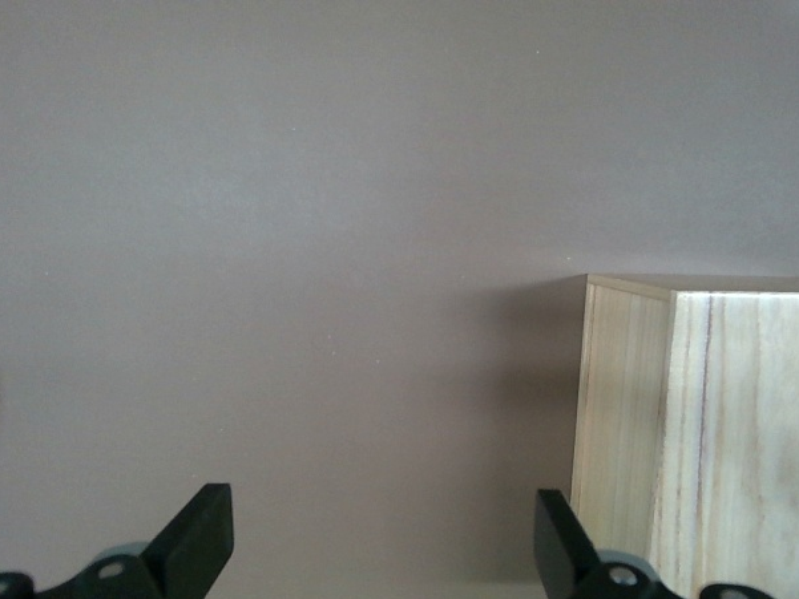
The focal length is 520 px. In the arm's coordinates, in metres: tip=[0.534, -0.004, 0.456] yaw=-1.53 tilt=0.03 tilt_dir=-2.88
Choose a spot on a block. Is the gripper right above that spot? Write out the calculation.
Block: at (706, 474)
Going straight down, the gripper lands at: (405, 331)
Offset right in the image ≈ 0.256 m
Offset up in the image ≈ -0.100 m
Image right, in the arm's axes = (cos(yaw), sin(yaw)) = (cos(-1.53), sin(-1.53)) = (0.041, -0.999)
Image up, in the arm's axes = (-sin(yaw), cos(yaw)) = (0.999, 0.041)
Move = offset right × image right + offset up × image up = 0.256 × (0.041, -0.999) + (-0.100) × (0.999, 0.041) = (-0.089, -0.260) m
Target = tip + move = (0.534, -0.004) + (-0.089, -0.260) = (0.445, -0.264) m
Distance to move = √((-0.089)² + (-0.260)²) = 0.275 m
Lined up (within 0.02 m)? 0.275 ≥ 0.02, so no
